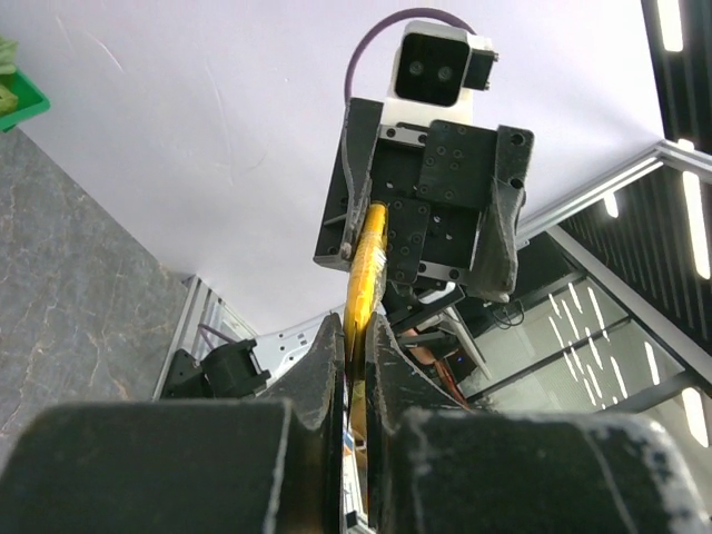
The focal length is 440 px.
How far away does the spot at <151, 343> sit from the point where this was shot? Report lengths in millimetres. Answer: Approximately 651 mm.
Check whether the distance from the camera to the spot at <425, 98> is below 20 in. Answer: Yes.
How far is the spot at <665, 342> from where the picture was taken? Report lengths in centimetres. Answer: Approximately 371.4 cm.
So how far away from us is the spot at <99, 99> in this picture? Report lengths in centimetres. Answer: Approximately 67.1 cm.
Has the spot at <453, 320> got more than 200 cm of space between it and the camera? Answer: No.
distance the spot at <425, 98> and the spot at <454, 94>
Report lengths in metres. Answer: Approximately 0.018 m.
